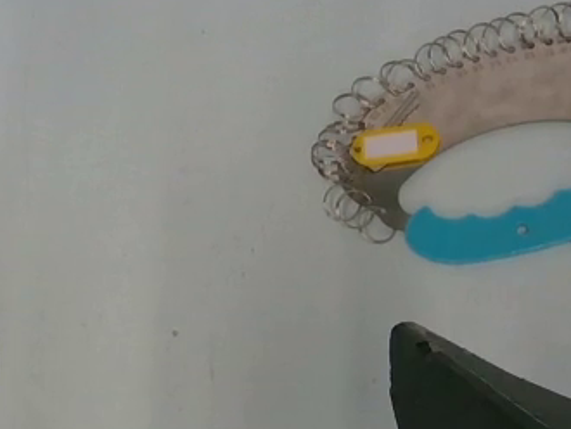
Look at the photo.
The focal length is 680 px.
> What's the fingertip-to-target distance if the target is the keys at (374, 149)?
About 11.1 in straight-line.
